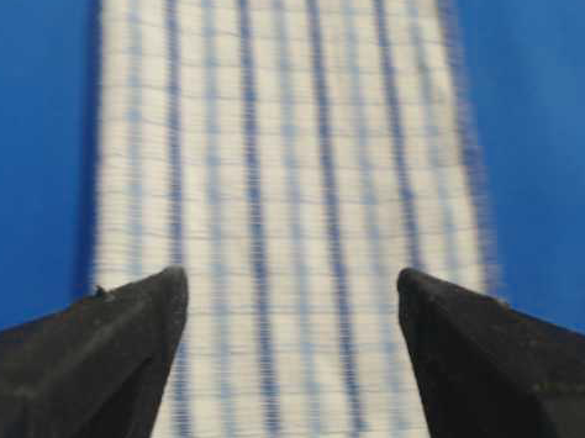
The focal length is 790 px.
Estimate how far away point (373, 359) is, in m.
0.260
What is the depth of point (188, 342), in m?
0.252
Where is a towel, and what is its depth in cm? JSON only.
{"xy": [288, 189], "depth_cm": 27.4}
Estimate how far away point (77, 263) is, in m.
0.254
